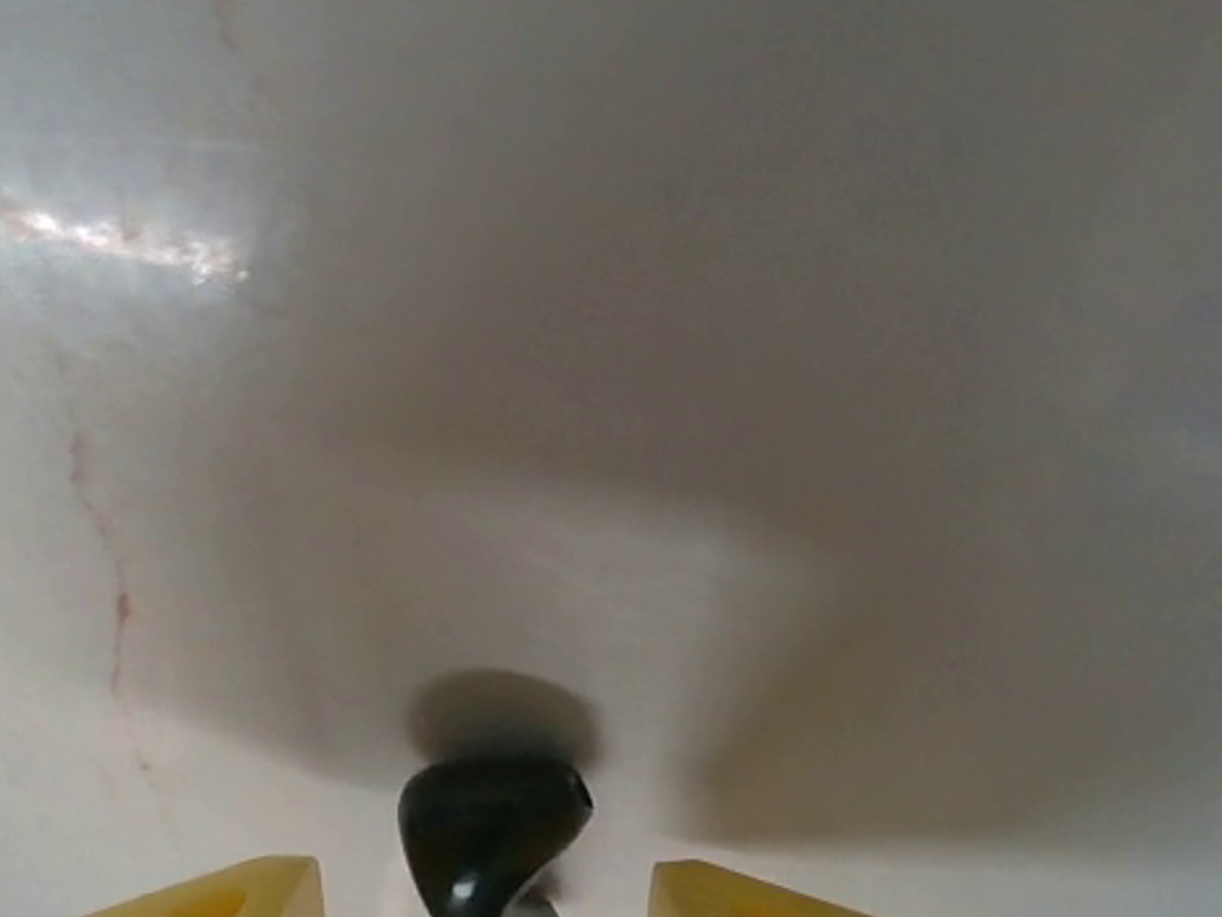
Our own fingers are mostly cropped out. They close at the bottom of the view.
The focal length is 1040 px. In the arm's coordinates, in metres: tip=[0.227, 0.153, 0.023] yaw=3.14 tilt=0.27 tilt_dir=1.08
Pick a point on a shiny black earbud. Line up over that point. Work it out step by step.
Shiny black earbud: at (485, 823)
Where the gripper would land: (486, 906)
Error right in the image ≈ 0.000 m
Error up in the image ≈ 0.009 m
Image right, in the arm's axes = (cos(yaw), sin(yaw)) = (cos(3.14), sin(3.14)) = (-1.000, 0.002)
Image up, in the arm's axes = (-sin(yaw), cos(yaw)) = (-0.002, -1.000)
Move = error right × image right + error up × image up = 0.000 × (-1.000, 0.002) + 0.009 × (-0.002, -1.000) = (0.000, -0.009) m
Goal = tip + move = (0.227, 0.153) + (0.000, -0.009) = (0.227, 0.144) m
Length of the move = √(0.000² + (-0.009)²) = 0.009 m
Lined up before moving (within 0.02 m)? 0.009 < 0.02, so yes
